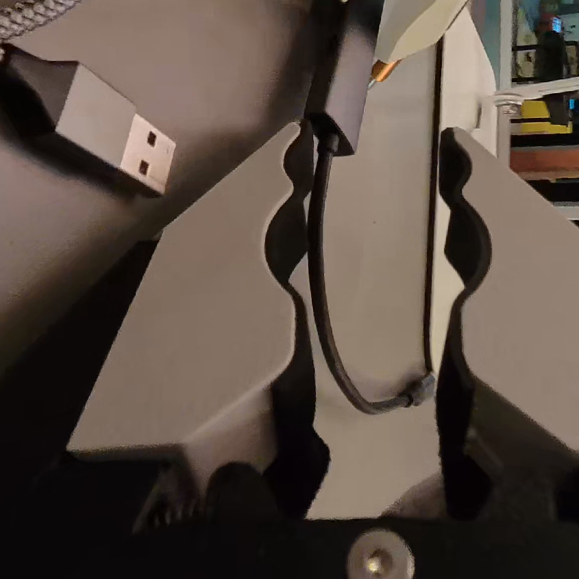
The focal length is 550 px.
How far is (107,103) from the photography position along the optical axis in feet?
0.314

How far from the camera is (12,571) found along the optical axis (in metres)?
0.063

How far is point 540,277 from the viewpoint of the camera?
0.082m

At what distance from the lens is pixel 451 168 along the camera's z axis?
115 mm

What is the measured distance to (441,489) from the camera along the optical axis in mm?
300

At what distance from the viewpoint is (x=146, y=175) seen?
105 mm

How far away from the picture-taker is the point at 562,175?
7.830 ft

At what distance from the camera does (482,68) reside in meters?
0.359
